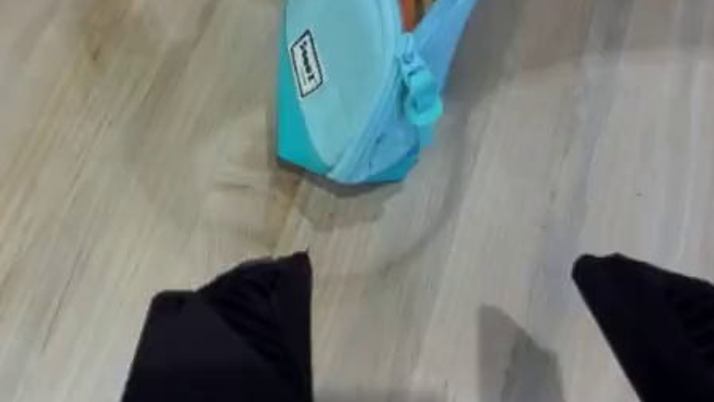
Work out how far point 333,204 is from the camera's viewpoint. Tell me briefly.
Approximately 327 mm.

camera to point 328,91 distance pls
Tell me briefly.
Somewhere near 292 mm.

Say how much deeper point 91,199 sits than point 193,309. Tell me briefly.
166 mm.

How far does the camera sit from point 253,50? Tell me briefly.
Somewhere near 358 mm.

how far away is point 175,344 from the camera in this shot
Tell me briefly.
Roughly 135 mm from the viewpoint.

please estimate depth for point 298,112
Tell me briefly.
Close to 307 mm.

